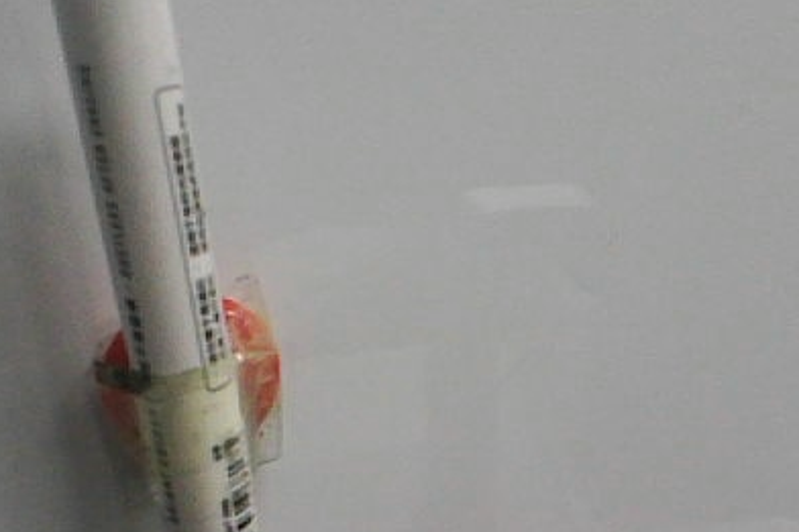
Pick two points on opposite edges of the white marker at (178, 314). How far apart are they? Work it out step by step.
True size ≈ 1.4 cm
Edges: (124, 326), (222, 306)
Size in the image = sqrt((222 - 124)^2 + (326 - 306)^2) = 100 px
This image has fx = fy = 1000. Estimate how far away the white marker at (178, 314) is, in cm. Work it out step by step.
Distance from the camera = focal length * true size / size in the image = 1000 * 1.4 / 100 = 14.0 cm
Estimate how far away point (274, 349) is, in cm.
17.7
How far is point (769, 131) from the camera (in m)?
0.228
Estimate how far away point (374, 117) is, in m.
0.184
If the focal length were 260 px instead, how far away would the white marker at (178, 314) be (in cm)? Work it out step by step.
Distance from the camera = focal length * true size / size in the image = 260 * 1.4 / 100 = 3.6 cm
